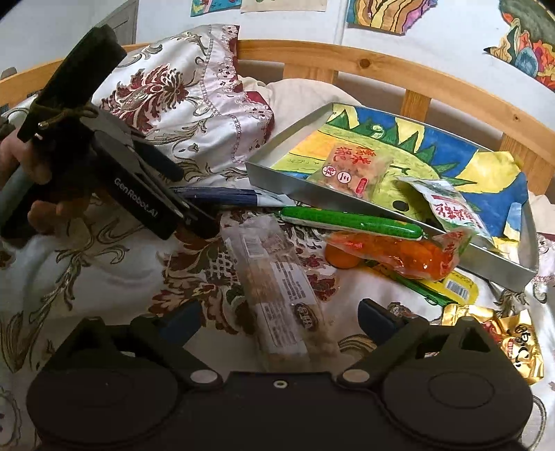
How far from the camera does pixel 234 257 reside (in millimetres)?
191

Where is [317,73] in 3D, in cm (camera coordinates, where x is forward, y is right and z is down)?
(43.6, 7.4, -33.2)

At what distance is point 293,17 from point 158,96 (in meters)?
0.387

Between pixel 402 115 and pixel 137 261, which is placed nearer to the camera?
pixel 137 261

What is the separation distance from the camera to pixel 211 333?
0.161m

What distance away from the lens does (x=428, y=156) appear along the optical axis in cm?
34.6

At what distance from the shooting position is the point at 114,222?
23.7 cm

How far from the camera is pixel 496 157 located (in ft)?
0.966

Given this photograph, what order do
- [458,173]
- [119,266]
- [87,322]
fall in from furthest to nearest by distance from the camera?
1. [458,173]
2. [119,266]
3. [87,322]

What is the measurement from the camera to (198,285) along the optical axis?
0.625ft

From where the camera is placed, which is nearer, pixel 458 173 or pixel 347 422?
pixel 347 422

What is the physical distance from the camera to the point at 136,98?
0.321 m

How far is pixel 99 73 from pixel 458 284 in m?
0.312

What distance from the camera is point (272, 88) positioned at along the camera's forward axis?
17.16 inches

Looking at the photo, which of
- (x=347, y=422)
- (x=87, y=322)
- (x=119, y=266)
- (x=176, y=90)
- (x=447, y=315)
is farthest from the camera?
(x=176, y=90)

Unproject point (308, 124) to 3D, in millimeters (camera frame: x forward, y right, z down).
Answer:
(399, 47, -192)

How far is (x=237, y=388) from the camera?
0.171 feet

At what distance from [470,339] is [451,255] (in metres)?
0.102

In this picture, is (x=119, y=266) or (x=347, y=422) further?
(x=119, y=266)

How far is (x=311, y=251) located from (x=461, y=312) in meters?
0.144

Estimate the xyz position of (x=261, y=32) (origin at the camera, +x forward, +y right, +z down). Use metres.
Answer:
(0.509, -0.050, -0.533)

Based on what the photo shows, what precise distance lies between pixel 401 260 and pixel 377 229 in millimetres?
48

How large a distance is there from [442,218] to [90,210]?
37.2cm
